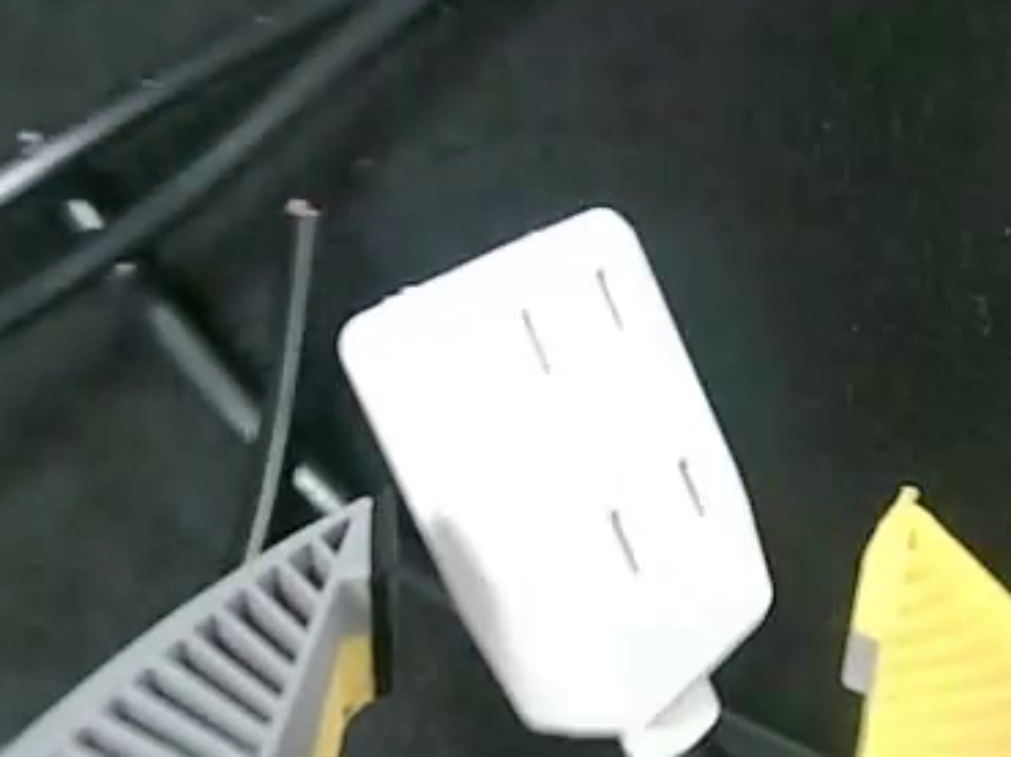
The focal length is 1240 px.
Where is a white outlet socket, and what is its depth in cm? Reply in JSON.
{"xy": [564, 460], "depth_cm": 12.8}
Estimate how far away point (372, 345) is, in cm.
12.8
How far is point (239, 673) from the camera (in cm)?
10.1
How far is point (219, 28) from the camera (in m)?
0.15
